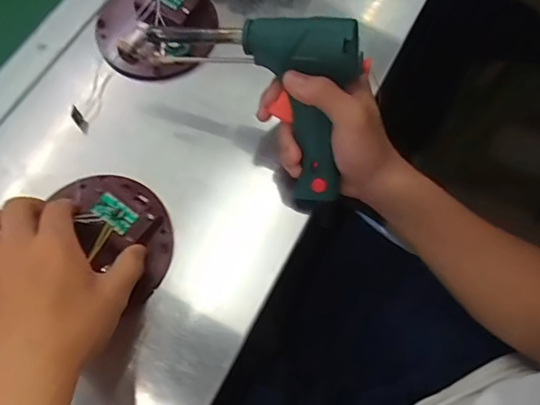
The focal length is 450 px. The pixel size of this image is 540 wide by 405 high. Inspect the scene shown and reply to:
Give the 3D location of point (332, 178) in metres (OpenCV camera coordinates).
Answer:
(0.051, -0.020, 0.368)

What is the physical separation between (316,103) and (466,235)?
0.606 ft

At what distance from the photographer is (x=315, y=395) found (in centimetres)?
51.0

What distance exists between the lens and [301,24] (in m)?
0.325

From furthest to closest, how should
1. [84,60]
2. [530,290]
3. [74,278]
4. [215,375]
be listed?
1. [215,375]
2. [84,60]
3. [530,290]
4. [74,278]

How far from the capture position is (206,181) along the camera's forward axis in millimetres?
512

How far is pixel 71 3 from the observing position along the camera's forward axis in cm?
49.1

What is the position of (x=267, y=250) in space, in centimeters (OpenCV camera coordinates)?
(-0.3, 5.7, 53.0)

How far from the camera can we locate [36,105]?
452 millimetres

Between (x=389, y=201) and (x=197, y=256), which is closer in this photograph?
(x=389, y=201)

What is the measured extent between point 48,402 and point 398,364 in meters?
0.363

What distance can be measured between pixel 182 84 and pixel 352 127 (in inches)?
8.19

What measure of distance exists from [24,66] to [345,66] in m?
0.325

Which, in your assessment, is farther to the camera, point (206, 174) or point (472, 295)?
point (206, 174)

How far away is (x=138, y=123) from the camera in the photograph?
0.474 meters

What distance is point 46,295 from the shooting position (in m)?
0.282

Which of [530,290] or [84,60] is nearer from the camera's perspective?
[530,290]

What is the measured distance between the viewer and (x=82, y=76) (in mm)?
459

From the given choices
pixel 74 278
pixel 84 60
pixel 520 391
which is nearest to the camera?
pixel 74 278

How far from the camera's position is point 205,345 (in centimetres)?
50.9

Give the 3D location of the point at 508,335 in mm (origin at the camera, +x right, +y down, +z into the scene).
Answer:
(228, 127, 429)

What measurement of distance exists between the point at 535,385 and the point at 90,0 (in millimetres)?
557

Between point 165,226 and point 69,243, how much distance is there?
94 millimetres
